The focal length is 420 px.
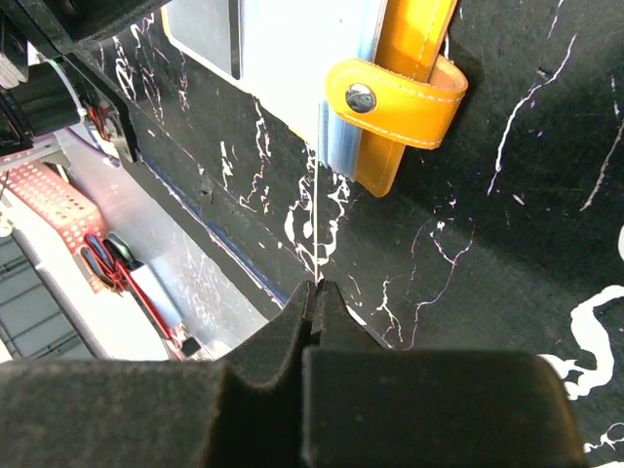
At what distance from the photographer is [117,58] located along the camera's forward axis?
0.33m

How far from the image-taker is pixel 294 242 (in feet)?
0.87

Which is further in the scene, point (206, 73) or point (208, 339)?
point (208, 339)

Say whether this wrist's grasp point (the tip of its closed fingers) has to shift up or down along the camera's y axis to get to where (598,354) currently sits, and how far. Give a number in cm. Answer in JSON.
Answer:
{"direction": "down", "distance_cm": 2.2}

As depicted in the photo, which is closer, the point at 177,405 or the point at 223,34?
the point at 177,405

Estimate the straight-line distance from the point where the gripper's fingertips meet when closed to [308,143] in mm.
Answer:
82

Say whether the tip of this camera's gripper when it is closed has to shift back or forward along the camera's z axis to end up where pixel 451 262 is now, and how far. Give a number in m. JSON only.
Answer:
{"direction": "forward", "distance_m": 0.021}

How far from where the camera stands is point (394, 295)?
0.21 metres

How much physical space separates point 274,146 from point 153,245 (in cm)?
41.9

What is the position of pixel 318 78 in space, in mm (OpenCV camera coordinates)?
(2, -56, 154)

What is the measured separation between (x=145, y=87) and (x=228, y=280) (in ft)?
0.60

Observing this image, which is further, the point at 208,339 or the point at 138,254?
the point at 138,254

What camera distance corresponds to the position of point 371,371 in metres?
0.03

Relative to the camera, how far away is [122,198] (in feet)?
1.92

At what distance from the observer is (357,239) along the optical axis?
0.696 feet

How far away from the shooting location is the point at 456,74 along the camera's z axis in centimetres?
12.3

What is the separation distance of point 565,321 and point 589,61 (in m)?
0.09

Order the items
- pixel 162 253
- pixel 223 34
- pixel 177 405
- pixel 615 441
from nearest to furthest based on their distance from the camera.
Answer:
pixel 177 405 → pixel 615 441 → pixel 223 34 → pixel 162 253

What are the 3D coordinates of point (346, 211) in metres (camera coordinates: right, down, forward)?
(0.017, -0.011, 0.207)

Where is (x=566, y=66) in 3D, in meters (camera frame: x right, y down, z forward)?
(0.065, -0.042, 0.103)

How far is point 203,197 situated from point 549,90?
288mm

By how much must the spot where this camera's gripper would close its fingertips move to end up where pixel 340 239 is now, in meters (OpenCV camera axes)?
(0.014, -0.016, 0.074)

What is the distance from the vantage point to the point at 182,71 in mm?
263

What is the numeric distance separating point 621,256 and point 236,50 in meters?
0.17

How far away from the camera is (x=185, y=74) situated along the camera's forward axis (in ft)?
0.86

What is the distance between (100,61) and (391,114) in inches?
13.18

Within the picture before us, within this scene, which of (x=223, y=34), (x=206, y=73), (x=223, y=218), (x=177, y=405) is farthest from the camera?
(x=223, y=218)
